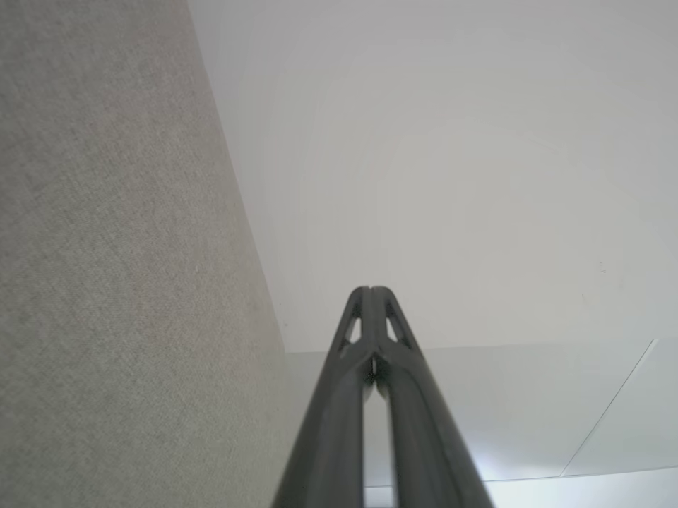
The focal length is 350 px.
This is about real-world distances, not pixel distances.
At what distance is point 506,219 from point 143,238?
1.825 ft

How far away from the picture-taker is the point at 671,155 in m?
0.48

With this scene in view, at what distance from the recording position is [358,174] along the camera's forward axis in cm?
59.3

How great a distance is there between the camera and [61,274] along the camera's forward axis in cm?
17.3

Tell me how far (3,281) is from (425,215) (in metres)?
0.57

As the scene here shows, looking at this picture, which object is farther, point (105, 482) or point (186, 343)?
point (186, 343)

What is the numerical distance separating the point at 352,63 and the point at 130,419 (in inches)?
18.96

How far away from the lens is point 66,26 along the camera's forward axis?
177 mm

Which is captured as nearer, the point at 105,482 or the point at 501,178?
the point at 105,482

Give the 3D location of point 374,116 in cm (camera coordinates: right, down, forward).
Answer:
(5.5, -21.5, 53.0)

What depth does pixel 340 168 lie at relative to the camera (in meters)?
0.59

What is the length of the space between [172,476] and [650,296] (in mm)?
853

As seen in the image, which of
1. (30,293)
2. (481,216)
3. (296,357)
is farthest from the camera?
(296,357)

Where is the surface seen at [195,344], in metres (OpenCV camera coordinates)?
(-0.115, 0.073, 0.292)

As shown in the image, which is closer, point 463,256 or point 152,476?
point 152,476

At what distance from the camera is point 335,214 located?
645mm

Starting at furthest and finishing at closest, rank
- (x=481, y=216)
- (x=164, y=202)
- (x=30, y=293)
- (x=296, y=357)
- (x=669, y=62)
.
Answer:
1. (x=296, y=357)
2. (x=481, y=216)
3. (x=669, y=62)
4. (x=164, y=202)
5. (x=30, y=293)

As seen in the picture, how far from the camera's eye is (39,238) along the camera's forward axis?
16.3 centimetres

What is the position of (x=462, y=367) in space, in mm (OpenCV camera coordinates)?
(310, 285, 853)

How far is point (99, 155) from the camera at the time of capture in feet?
0.65

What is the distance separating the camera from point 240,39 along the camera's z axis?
0.48m

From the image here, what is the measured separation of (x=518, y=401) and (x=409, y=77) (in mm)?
887

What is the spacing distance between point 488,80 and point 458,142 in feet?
0.32
